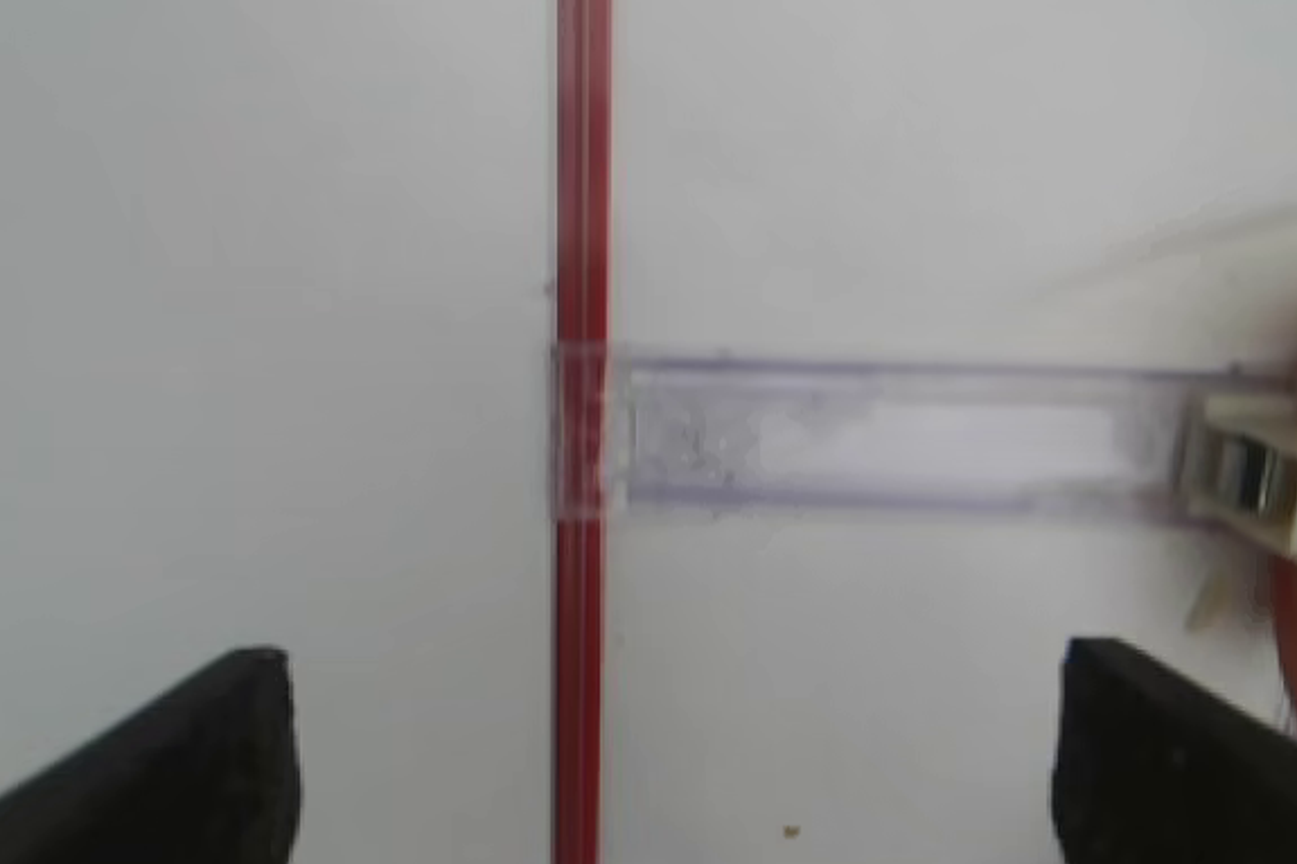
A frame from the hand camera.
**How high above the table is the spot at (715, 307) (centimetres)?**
0 cm

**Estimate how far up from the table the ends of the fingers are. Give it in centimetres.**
12 cm

